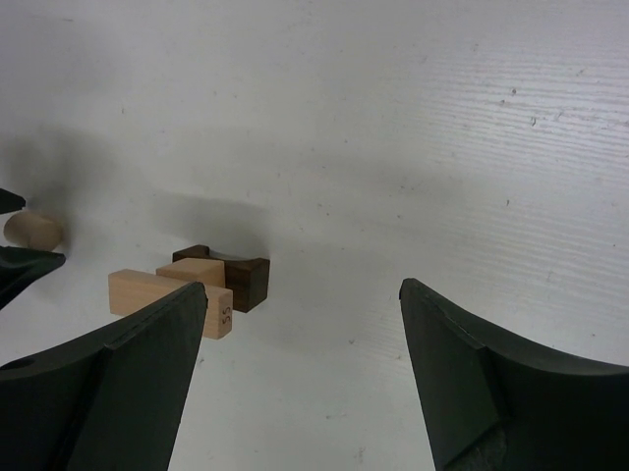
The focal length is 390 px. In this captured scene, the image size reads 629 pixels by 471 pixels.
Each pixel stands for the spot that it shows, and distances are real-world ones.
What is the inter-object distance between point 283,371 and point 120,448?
0.671ft

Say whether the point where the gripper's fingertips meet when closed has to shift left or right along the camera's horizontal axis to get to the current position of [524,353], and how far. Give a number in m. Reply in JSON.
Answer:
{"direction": "right", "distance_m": 0.046}

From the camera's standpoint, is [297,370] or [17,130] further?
[17,130]

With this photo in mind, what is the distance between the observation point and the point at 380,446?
26.7 centimetres

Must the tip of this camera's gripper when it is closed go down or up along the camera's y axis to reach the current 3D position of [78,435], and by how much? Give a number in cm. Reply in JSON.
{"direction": "down", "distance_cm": 1.7}

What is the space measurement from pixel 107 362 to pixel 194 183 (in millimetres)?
214

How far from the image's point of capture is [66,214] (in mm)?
326

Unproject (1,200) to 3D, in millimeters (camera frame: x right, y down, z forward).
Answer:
(-256, -31, 312)

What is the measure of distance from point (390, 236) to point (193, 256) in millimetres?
131

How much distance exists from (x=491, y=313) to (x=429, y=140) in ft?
0.352

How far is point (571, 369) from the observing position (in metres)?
0.061

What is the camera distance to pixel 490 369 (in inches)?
2.87

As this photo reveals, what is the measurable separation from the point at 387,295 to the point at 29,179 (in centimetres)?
31.8

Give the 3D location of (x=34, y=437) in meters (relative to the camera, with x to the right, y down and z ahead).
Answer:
(-0.045, 0.032, 0.061)

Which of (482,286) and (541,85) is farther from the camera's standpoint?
(482,286)

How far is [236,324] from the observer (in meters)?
0.289

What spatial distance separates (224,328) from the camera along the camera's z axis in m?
0.211

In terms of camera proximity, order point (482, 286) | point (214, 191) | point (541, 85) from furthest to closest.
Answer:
point (214, 191) > point (482, 286) > point (541, 85)

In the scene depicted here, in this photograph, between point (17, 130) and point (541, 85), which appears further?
point (17, 130)

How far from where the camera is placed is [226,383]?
30.2 centimetres

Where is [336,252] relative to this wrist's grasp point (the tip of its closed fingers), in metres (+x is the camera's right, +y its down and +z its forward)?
(0.018, -0.010, 0.103)

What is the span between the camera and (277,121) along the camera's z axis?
249mm

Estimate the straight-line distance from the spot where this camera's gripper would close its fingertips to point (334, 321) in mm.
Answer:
120

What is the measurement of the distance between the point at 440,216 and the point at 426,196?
0.014 meters

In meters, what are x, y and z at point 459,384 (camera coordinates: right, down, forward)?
(0.033, 0.034, 0.089)

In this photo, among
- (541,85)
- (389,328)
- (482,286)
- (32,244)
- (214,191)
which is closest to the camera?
(541,85)

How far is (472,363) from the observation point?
8.1 centimetres
